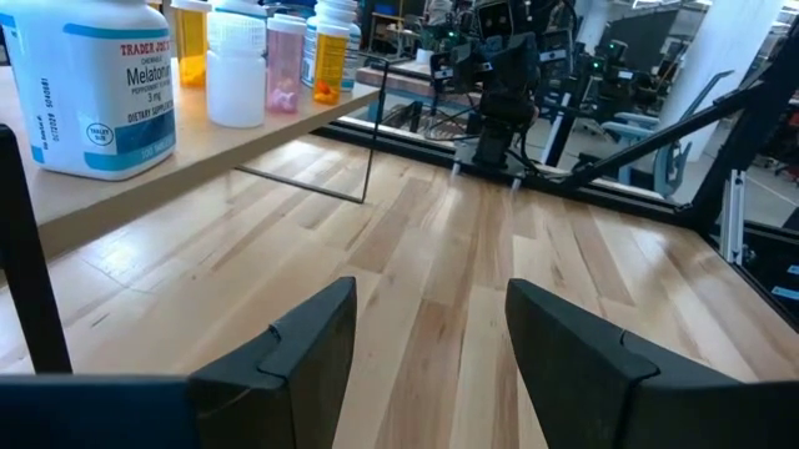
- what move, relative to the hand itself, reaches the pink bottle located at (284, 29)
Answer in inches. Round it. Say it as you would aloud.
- Left four inches, then up four inches, then forward eight inches.
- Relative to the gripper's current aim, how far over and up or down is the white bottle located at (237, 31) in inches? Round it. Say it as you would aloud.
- Left four inches, then up three inches.
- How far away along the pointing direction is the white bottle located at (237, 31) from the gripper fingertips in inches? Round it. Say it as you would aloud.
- Six inches.
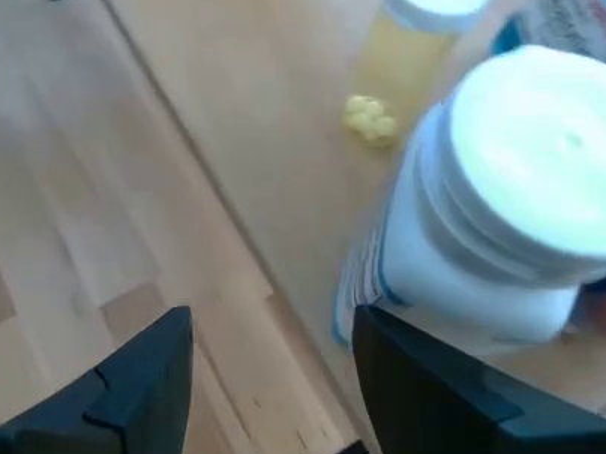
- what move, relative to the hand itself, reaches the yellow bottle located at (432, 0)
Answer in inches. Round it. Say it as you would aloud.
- Right one inch, then up three inches, then forward one inch.
